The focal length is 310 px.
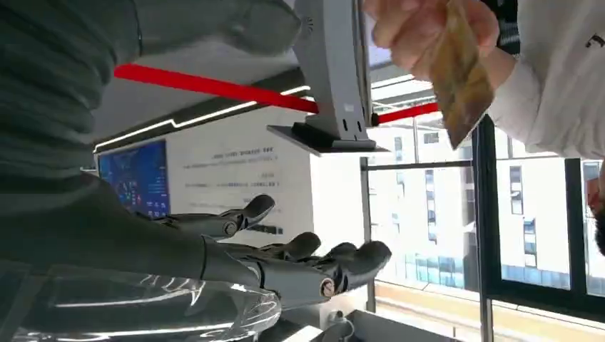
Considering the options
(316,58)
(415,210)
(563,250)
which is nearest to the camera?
(316,58)

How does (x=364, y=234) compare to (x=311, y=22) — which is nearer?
(x=311, y=22)

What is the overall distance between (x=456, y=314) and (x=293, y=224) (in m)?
2.101

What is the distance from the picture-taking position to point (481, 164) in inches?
118.04

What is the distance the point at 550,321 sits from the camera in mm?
2930

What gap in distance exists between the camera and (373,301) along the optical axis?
13.167ft

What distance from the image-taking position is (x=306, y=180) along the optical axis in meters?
3.242

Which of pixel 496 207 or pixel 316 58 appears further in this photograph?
pixel 496 207

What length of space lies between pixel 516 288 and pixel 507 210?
74.4cm

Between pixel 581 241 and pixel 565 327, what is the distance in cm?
90.2

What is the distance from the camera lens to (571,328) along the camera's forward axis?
2.837m

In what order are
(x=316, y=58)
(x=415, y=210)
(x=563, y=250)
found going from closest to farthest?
(x=316, y=58), (x=563, y=250), (x=415, y=210)

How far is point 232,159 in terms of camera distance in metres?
3.967

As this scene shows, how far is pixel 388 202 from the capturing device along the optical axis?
12.786 ft

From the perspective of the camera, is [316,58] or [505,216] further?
[505,216]

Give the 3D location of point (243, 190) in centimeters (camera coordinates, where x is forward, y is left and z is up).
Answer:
(382.5, 73.8, -21.4)

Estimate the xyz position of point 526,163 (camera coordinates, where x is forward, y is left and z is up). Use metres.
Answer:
(2.836, -2.074, 0.091)

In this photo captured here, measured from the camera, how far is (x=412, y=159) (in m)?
3.696

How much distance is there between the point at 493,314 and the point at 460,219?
1.029 meters

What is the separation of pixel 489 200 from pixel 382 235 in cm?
136.8

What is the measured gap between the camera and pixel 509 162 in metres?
2.930

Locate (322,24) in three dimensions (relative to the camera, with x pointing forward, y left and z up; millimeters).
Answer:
(1203, -74, 583)

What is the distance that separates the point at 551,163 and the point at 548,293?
1158 mm
